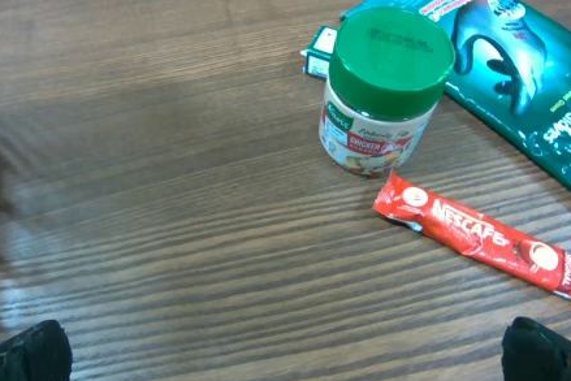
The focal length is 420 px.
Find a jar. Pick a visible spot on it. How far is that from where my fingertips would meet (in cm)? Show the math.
Where the fingertips would meet: pixel (285, 343), depth ≈ 9.5 cm
Jar: pixel (393, 57), depth ≈ 22.4 cm
Ahead = object depth - fingertip depth = 22.4 - 9.5 = 12.9 cm
Right of the fingertips ≈ 5.6 cm
Down from the fingertips ≈ -10.6 cm
Distance = √(ahead² + right² + down²) = √(12.9² + 5.6² + (-10.6)²) = 17.6 cm
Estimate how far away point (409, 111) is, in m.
0.227
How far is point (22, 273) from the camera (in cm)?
24.5
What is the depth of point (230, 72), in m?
0.327
